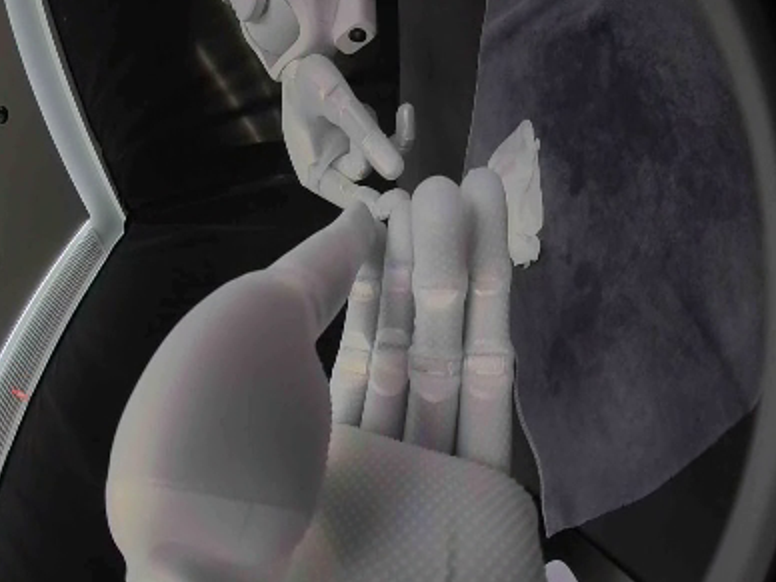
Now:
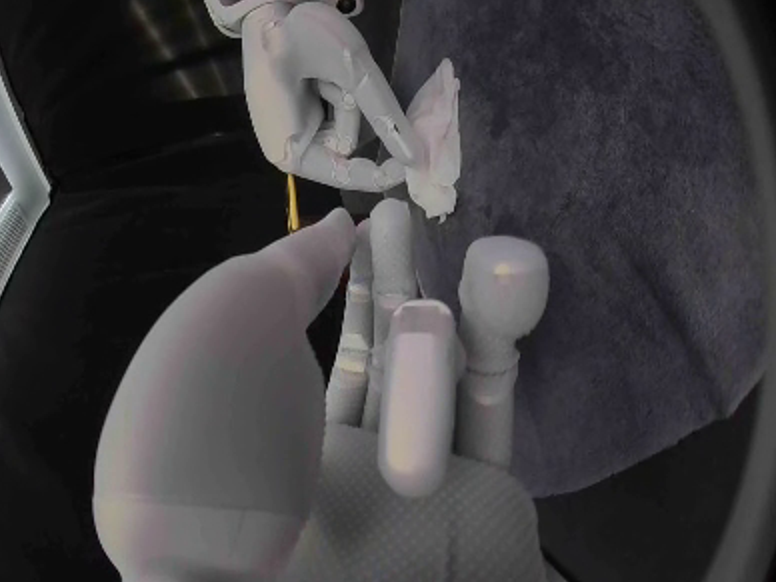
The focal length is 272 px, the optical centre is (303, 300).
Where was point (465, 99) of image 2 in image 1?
[545, 157]
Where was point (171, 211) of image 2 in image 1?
[239, 250]
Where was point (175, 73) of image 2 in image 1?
[240, 119]
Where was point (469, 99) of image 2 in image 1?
[548, 158]
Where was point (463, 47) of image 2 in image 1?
[541, 110]
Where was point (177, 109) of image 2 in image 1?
[244, 153]
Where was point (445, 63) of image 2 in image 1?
[525, 123]
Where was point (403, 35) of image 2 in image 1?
[480, 92]
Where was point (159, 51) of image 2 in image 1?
[226, 98]
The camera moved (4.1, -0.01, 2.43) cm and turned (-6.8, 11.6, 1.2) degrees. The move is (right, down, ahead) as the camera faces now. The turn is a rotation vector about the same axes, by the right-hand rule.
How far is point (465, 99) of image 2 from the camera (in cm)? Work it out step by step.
Match in image 1: (545, 157)
Lens distortion: too large to triangulate
Depth ≈ 14.4 cm
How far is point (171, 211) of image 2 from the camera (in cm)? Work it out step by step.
Match in image 1: (239, 250)
Lens distortion: too large to triangulate
Depth ≈ 99.5 cm
